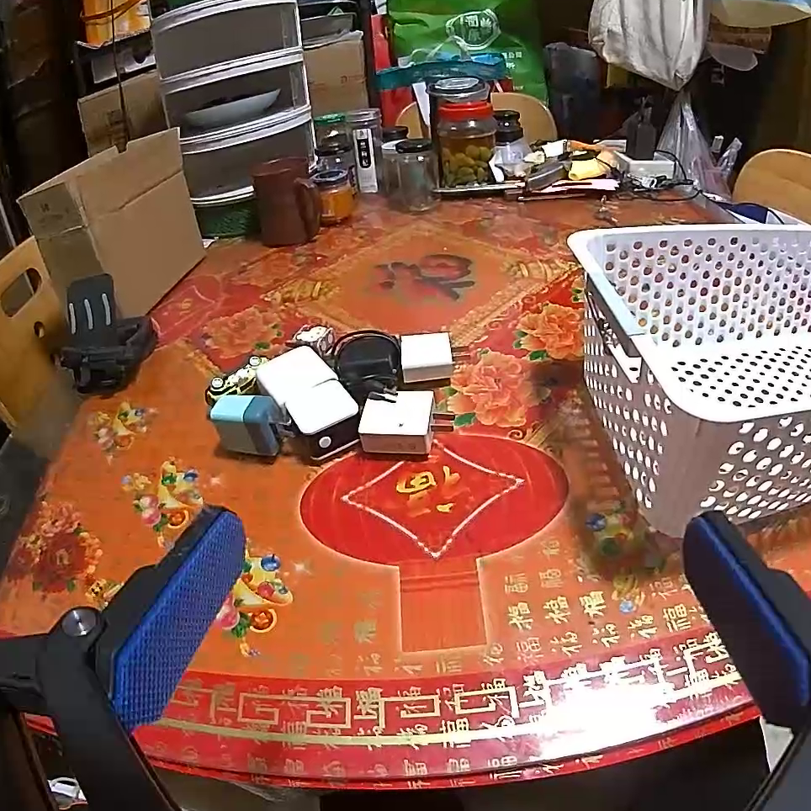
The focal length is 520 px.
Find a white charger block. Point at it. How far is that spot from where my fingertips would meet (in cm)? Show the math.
Where the fingertips would meet: pixel (463, 494), depth ≈ 13.1 cm
White charger block: pixel (391, 425), depth ≈ 35.5 cm
Forward = object depth - fingertip depth = 35.5 - 13.1 = 22.4 cm
Right of the fingertips ≈ -5.0 cm
Down from the fingertips ≈ 1.1 cm
Distance = √(forward² + right² + down²) = √(22.4² + (-5.0)² + 1.1²) = 23.0 cm
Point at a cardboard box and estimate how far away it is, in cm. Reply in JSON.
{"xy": [120, 212], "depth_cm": 49.1}
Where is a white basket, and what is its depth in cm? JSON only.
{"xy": [755, 372], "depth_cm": 39.7}
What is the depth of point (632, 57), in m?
0.896
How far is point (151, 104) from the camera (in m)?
0.947
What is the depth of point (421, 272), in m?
0.599
